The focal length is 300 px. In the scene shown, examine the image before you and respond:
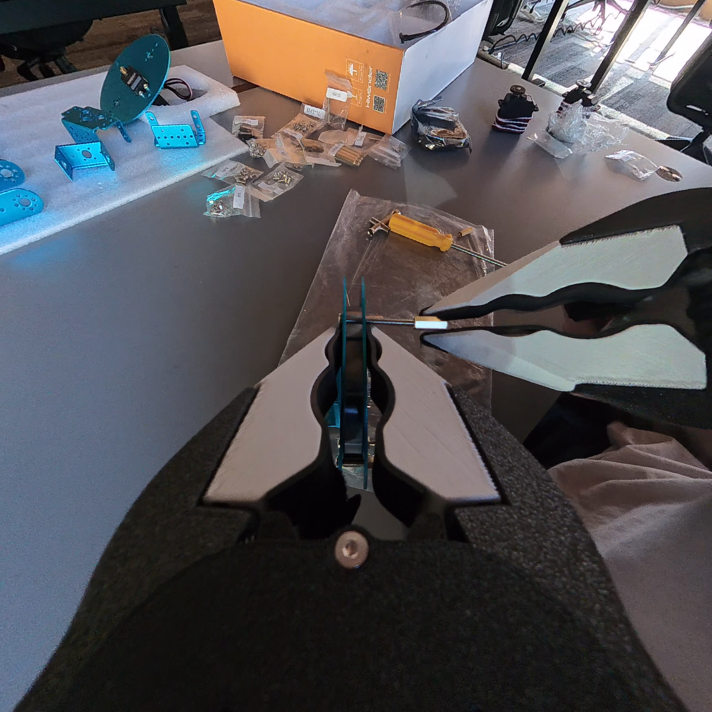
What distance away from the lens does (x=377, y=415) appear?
0.231 metres

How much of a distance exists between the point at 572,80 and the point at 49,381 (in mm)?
3541

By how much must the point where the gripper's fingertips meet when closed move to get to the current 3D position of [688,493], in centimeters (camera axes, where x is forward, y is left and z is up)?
(4.7, -22.2, -10.6)

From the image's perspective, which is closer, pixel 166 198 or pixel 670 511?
pixel 670 511

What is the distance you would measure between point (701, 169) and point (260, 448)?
0.706 meters

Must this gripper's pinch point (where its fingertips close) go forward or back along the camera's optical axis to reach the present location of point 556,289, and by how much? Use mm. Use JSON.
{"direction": "back", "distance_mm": 28}

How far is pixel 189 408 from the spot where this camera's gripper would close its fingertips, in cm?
15.5

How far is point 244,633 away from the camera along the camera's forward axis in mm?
42

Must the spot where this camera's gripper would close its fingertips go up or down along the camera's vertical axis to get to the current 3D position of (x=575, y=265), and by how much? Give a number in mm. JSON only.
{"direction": "up", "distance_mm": 23}

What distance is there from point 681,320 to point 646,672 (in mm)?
138

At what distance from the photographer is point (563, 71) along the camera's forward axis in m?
2.388

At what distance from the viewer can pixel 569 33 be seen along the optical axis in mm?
2781

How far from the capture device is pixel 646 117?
2.133 meters

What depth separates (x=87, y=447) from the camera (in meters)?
0.208

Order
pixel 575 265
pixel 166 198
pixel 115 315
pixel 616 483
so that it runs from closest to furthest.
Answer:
pixel 575 265, pixel 616 483, pixel 115 315, pixel 166 198

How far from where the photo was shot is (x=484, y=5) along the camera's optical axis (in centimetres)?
46.5

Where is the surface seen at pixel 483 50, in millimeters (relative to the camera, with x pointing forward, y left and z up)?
(2313, -989, 2362)

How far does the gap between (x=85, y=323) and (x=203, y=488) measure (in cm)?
27.5

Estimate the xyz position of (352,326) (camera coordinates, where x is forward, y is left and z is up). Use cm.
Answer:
(13.2, 0.1, 1.3)

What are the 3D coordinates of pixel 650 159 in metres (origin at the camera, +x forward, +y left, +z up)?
(0.439, -0.434, 0.289)

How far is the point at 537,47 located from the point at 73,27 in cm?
248.4

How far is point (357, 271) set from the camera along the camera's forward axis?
298 mm

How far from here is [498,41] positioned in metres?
2.433

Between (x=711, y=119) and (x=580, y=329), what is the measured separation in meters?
2.262

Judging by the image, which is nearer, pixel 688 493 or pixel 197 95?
pixel 688 493

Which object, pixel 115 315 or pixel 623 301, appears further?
pixel 115 315

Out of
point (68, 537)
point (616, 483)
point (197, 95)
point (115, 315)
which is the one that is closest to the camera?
point (68, 537)
